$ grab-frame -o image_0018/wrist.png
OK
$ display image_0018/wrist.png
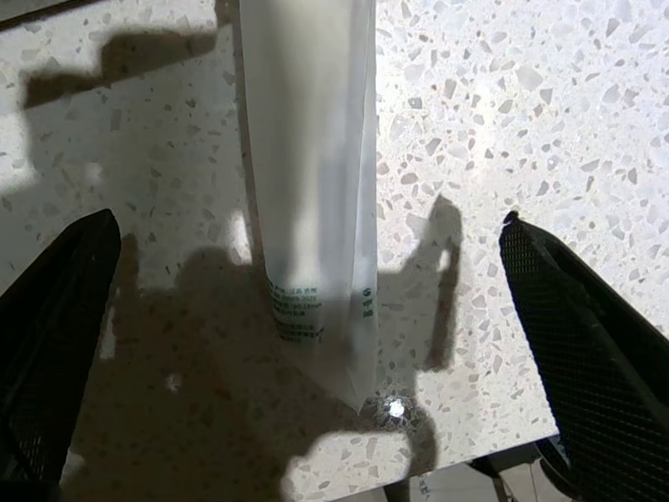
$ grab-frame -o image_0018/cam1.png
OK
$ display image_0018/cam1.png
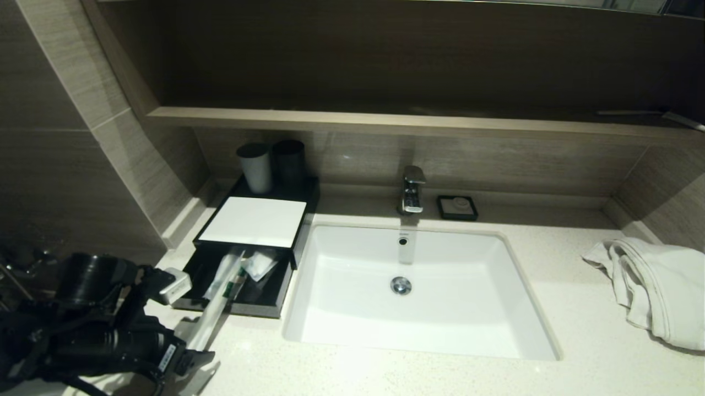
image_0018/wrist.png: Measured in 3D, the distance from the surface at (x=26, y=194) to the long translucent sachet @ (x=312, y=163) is 9 cm.
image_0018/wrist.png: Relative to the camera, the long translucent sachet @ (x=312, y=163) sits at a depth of 11 cm.
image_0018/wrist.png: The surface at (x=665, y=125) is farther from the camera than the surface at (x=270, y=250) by 4 cm.
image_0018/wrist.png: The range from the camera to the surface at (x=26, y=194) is 14 cm.
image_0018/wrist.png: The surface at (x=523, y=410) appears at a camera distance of 18 cm.
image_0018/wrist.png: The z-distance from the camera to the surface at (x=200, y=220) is 15 cm.
